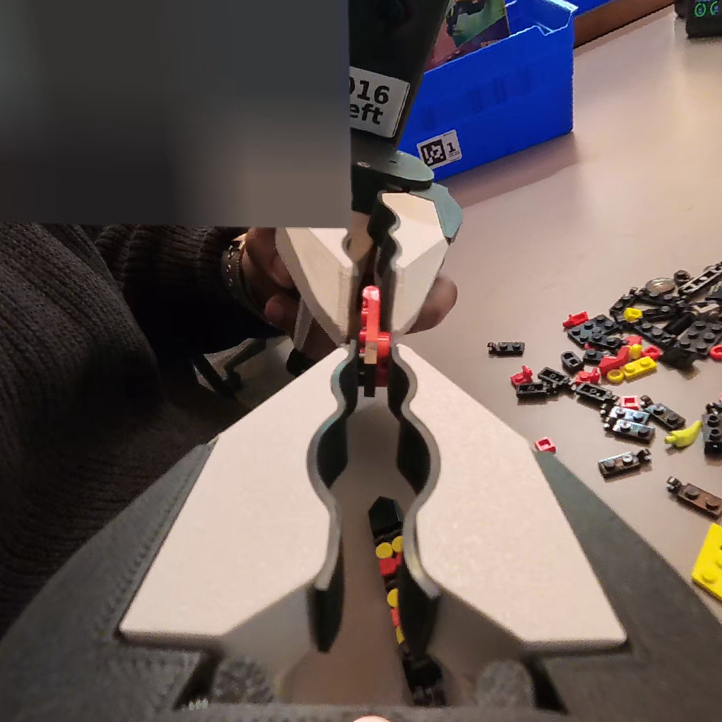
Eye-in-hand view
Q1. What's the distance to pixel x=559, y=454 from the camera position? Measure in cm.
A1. 25.0 cm

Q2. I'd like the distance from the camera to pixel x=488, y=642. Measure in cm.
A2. 6.3 cm

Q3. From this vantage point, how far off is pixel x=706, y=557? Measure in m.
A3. 0.187 m

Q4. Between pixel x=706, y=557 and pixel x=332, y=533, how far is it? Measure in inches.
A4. 7.1 in

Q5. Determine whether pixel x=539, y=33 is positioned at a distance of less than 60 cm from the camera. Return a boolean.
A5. true

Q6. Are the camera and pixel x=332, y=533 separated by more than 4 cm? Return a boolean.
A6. true

